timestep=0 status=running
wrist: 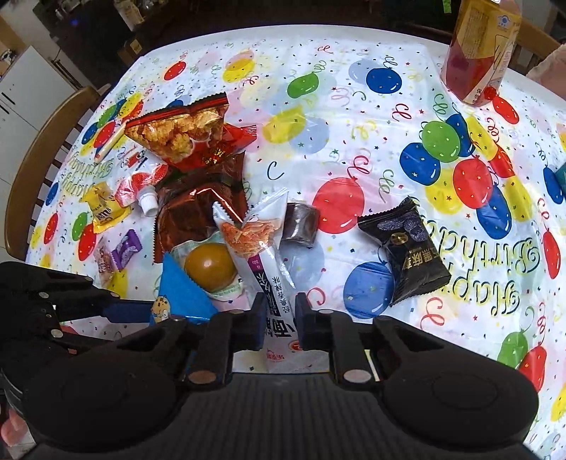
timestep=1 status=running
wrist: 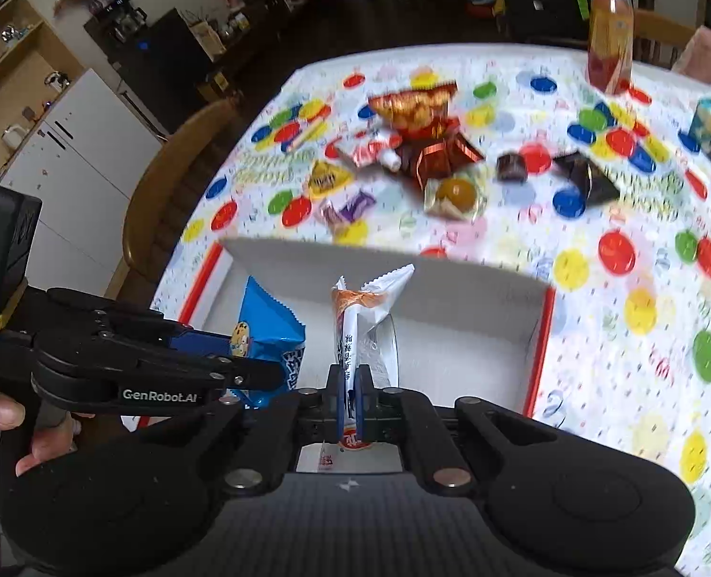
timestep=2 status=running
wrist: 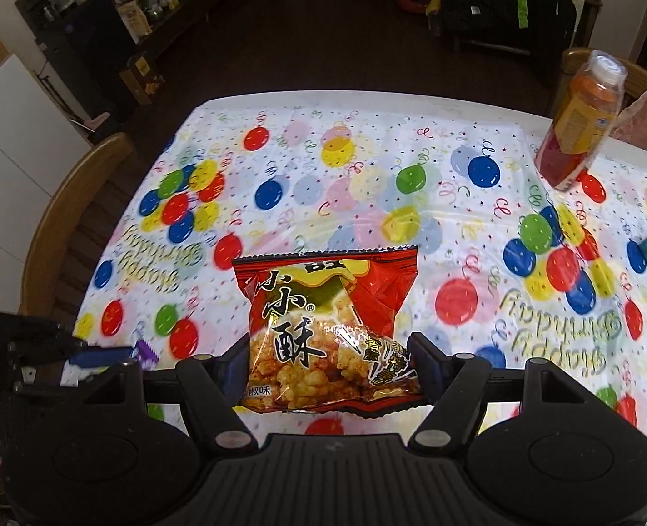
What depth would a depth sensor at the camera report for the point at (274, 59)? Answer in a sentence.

From where the picture was taken, the point at (274, 59) is about 1.77 metres away.

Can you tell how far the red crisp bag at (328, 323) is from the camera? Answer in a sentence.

Seen from the camera, the red crisp bag at (328, 323) lies at a depth of 0.12 metres.

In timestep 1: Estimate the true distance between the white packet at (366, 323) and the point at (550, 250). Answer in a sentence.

A straight line from the white packet at (366, 323) to the point at (550, 250) would be 0.25 metres long.

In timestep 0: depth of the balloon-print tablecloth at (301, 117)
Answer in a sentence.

From the look of it, the balloon-print tablecloth at (301, 117) is 0.25 metres from the camera.

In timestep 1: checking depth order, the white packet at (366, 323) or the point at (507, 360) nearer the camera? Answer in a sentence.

The nearer to the camera, of the white packet at (366, 323) and the point at (507, 360), is the white packet at (366, 323).

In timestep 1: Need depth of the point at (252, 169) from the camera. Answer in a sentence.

In camera coordinates, the point at (252, 169) has a depth of 0.51 metres.

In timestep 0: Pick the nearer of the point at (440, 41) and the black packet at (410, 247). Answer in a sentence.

In the depth comparison of the point at (440, 41) and the black packet at (410, 247), the closer one is the black packet at (410, 247).

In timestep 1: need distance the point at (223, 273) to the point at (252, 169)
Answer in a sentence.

The Euclidean distance from the point at (223, 273) to the point at (252, 169) measures 0.27 metres.

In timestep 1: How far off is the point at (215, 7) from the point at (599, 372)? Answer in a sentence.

The segment joining the point at (599, 372) and the point at (215, 7) has a length of 3.42 metres.

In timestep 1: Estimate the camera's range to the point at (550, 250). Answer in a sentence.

The point at (550, 250) appears at a camera distance of 0.31 metres.

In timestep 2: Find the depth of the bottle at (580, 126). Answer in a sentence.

From where the picture was taken, the bottle at (580, 126) is about 0.26 metres away.

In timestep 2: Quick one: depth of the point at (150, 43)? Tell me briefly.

The point at (150, 43) is at a depth of 1.82 metres.

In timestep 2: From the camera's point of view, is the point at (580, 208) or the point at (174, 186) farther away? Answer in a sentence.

From the camera's viewpoint, the farther of the point at (174, 186) and the point at (580, 208) is the point at (174, 186).

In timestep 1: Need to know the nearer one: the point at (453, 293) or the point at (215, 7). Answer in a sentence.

The nearer to the camera, of the point at (453, 293) and the point at (215, 7), is the point at (453, 293).

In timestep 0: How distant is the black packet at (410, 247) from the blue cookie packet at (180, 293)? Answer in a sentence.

The actual distance between the blue cookie packet at (180, 293) and the black packet at (410, 247) is close to 0.16 metres.

